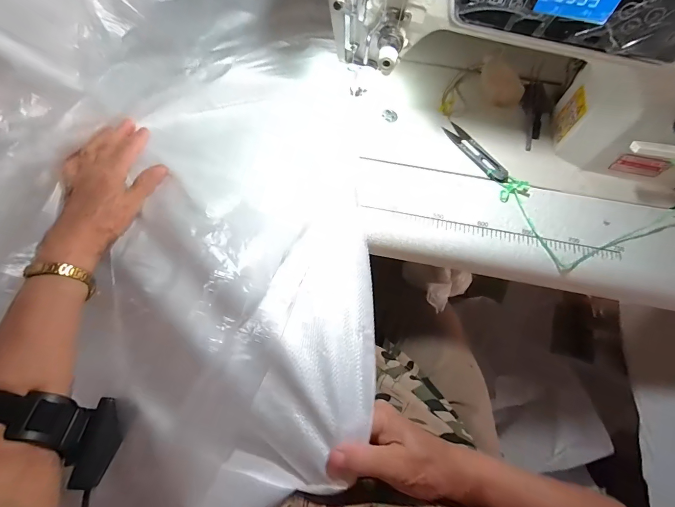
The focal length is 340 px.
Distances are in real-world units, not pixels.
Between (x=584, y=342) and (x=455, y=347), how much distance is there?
0.623 meters

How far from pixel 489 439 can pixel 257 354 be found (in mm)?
337

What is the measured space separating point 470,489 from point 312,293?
20.5cm

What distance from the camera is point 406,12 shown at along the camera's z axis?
0.301m

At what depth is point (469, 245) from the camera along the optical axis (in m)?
0.376

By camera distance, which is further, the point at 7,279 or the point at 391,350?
the point at 391,350

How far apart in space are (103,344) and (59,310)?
5.3 centimetres

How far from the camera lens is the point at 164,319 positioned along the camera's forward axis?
1.067 ft

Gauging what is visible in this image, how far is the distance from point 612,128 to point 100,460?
1.903 feet

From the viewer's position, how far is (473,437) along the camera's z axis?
1.406 ft

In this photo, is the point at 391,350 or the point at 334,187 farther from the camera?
the point at 391,350

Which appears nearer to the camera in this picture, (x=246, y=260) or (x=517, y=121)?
(x=246, y=260)

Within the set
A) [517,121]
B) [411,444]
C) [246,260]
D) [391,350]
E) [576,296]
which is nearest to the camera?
[411,444]

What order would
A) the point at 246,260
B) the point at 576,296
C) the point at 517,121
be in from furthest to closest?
the point at 576,296, the point at 517,121, the point at 246,260

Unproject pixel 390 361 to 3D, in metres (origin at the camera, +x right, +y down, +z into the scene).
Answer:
(0.077, 0.156, 0.498)

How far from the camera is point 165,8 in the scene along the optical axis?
0.472 m

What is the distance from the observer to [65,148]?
1.202ft

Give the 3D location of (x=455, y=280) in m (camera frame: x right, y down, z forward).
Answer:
(0.188, 0.043, 0.545)

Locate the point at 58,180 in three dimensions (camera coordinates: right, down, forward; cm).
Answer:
(-30.7, -8.1, 37.8)

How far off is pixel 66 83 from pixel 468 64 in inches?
18.60

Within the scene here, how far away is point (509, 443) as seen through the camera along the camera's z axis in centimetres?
70.7

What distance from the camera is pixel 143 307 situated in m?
0.337

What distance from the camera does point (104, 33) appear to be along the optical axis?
1.403ft
